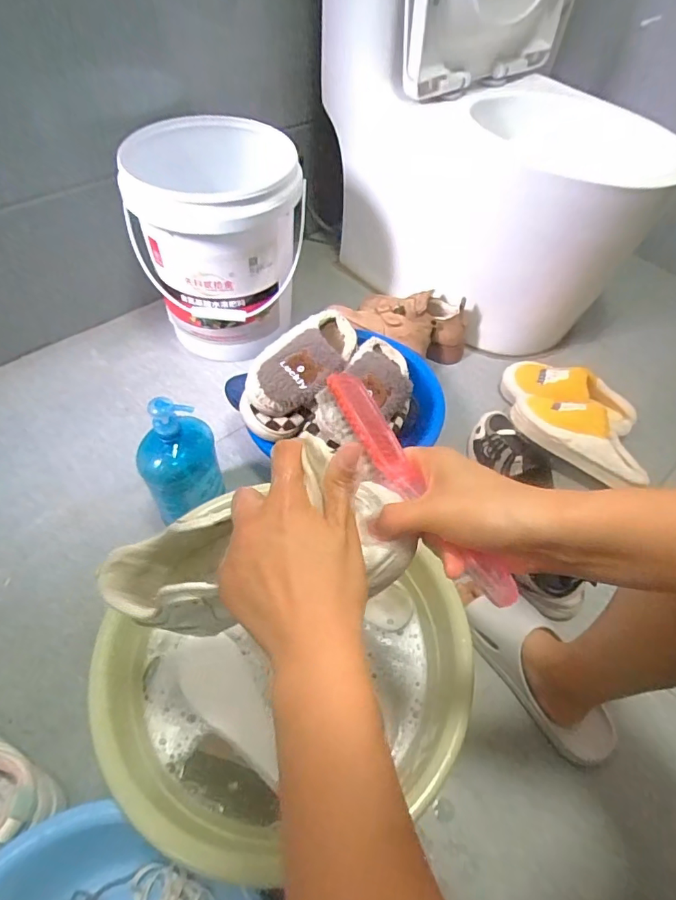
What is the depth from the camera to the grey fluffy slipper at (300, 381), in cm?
80.2
